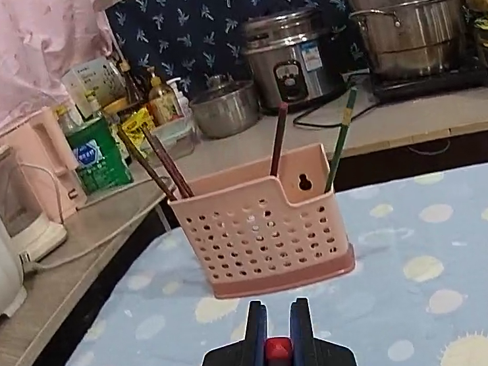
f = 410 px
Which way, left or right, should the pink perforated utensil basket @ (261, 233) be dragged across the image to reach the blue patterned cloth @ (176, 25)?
Left
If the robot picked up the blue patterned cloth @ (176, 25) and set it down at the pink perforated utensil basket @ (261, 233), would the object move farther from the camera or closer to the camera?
Closer
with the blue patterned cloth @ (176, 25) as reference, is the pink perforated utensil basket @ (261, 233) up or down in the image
Down
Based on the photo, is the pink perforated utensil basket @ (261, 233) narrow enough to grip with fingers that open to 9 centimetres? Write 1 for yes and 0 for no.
0
